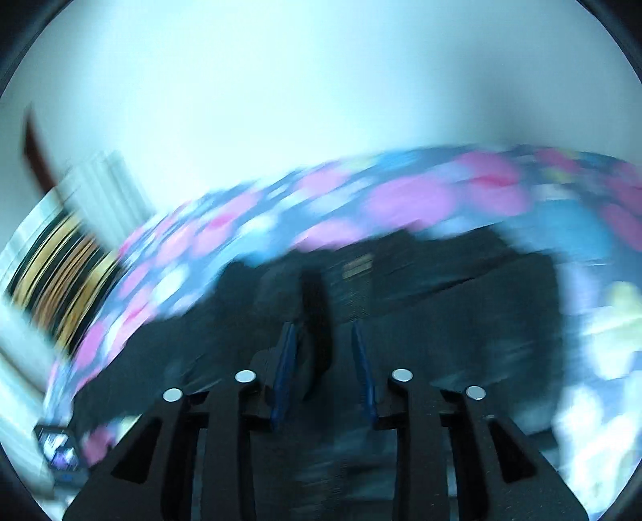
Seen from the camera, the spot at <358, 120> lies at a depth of 20.3 inches.
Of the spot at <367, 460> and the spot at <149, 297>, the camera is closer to the spot at <367, 460>.
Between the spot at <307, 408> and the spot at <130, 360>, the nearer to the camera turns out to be the spot at <307, 408>.
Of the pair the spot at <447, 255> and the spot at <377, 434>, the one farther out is the spot at <447, 255>.
